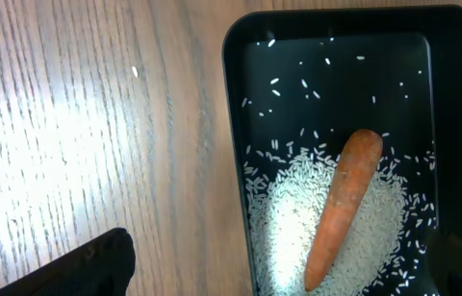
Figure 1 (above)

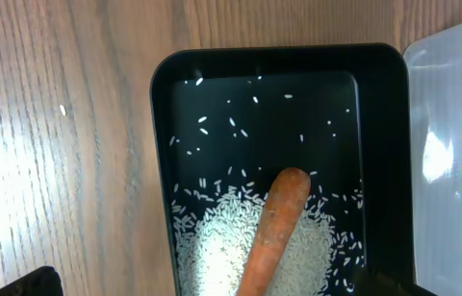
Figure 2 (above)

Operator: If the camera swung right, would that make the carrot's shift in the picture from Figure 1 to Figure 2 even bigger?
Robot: yes
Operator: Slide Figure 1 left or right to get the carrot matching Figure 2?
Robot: left
